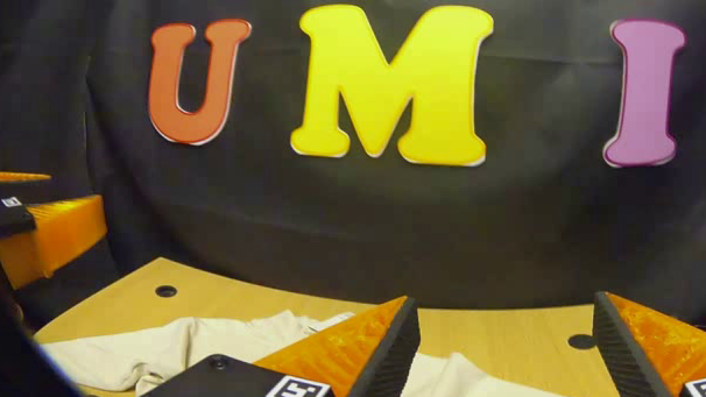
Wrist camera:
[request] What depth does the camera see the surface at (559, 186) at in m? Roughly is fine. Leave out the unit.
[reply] 0.61
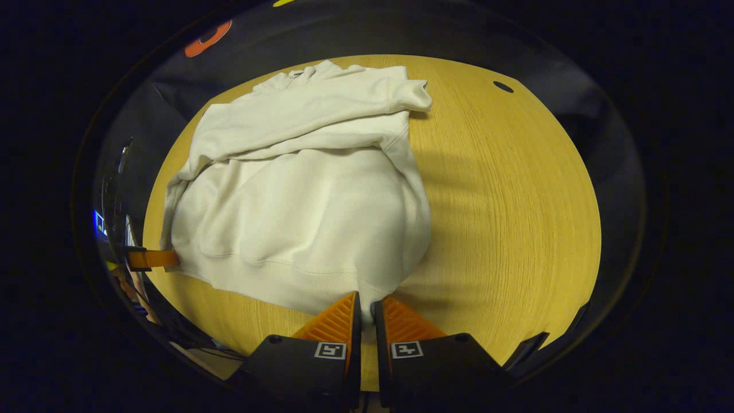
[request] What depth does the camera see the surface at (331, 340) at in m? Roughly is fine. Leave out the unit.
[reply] 0.07
